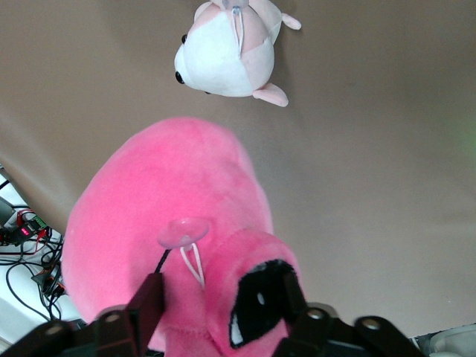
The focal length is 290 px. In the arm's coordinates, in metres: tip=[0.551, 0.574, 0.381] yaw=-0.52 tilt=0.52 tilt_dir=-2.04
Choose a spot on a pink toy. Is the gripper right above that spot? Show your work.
Pink toy: pixel (181, 172)
Where the gripper would land: (223, 80)
Offset right in the picture: about -0.022 m
Offset up in the picture: about 0.045 m (measured in the arm's xy plane; from this camera angle, the point appears below the landing spot)
Picture right, in the arm's axes = (cos(yaw), sin(yaw)) = (cos(-0.52), sin(-0.52)) = (0.868, -0.497)
Picture up, in the arm's axes = (-sin(yaw), cos(yaw)) = (0.497, 0.868)
Move = offset right * picture right + offset up * picture up = -0.022 * (0.868, -0.497) + 0.045 * (0.497, 0.868) = (0.003, 0.050) m
Target = tip + move = (0.551, 0.574) + (0.003, 0.050) = (0.554, 0.624) m
Length of the move = sqrt(0.003^2 + 0.050^2) = 0.050 m
Lined up (within 0.02 m)? 0.050 >= 0.02, so no
